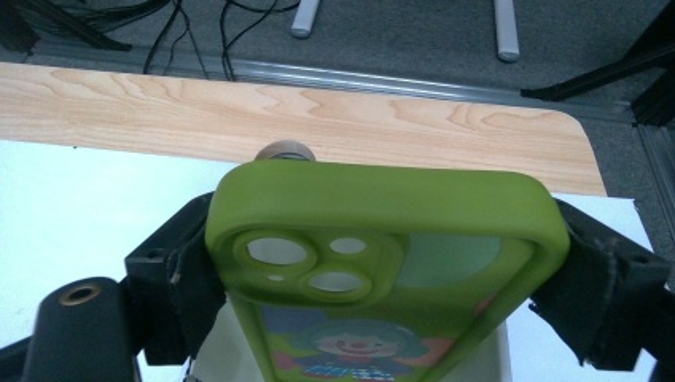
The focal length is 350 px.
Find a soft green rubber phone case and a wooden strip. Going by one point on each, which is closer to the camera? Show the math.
Soft green rubber phone case: pixel (381, 260), depth: about 7.4 cm
Wooden strip: pixel (209, 120), depth: about 29.4 cm
Comparison: 7.4 < 29.4
Closer to the camera: soft green rubber phone case
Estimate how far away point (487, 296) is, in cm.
8.4
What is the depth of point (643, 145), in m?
1.058
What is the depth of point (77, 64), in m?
1.186
